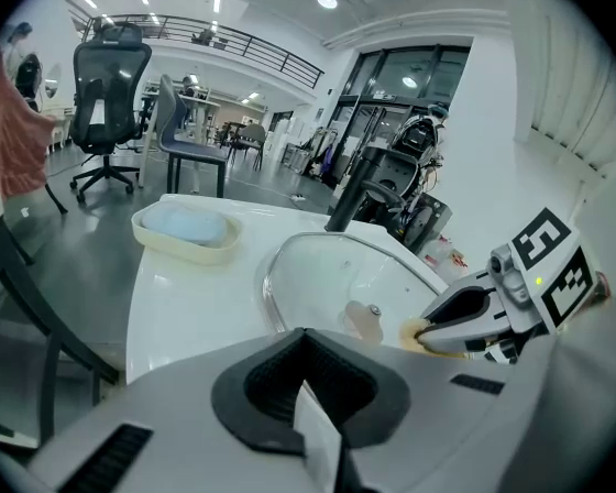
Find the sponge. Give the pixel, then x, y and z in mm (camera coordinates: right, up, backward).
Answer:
(417, 333), at (124, -97, -154)

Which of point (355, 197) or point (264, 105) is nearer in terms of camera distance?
point (355, 197)

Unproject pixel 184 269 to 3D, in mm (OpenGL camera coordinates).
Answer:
(-107, -19, -122)

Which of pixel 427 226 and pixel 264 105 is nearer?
pixel 427 226

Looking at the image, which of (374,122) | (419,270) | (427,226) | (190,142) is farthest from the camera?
(374,122)

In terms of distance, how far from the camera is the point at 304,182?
3.37 m

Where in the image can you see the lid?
(333,273)

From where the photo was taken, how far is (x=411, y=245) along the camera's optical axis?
182.3 cm

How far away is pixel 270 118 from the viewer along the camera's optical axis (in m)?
3.87

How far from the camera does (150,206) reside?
127 millimetres

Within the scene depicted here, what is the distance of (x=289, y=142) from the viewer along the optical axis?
4.05 meters

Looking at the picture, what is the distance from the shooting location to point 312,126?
4037mm

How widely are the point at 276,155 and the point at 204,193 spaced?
3.35 metres

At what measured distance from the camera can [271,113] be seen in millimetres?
3816

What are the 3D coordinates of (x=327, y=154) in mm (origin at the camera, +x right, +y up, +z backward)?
(510, 2376, -3970)

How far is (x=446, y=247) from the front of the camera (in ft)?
5.30

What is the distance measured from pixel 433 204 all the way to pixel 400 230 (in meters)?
0.50

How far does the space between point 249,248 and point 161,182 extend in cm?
165.6

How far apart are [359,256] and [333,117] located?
17.277ft
